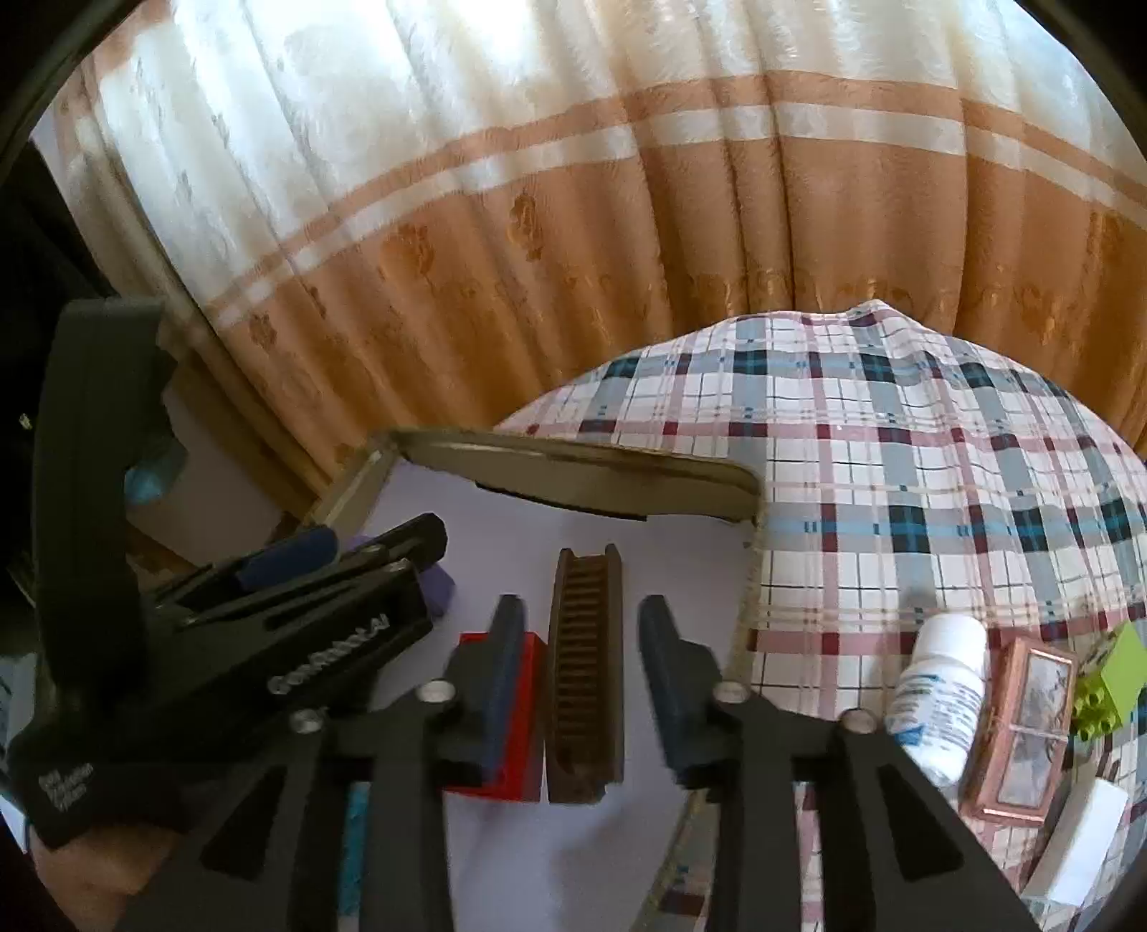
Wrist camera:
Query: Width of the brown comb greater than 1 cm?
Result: yes
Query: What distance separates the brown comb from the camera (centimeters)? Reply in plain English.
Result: 14.4 cm from the camera.
